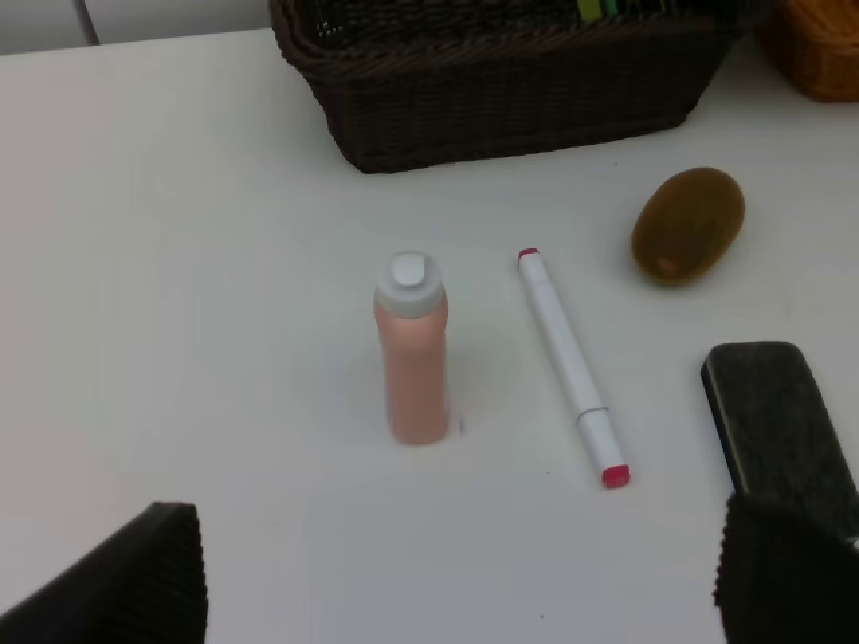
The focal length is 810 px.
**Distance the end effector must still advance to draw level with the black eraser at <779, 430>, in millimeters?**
I'd say 256 mm.

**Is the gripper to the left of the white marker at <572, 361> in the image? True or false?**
True.

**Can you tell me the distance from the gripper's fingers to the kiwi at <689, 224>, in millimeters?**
Estimated at 376 mm.

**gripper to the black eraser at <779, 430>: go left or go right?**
That's right.

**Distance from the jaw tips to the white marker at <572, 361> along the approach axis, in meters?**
0.298 m.

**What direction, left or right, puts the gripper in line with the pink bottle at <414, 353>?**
Left!

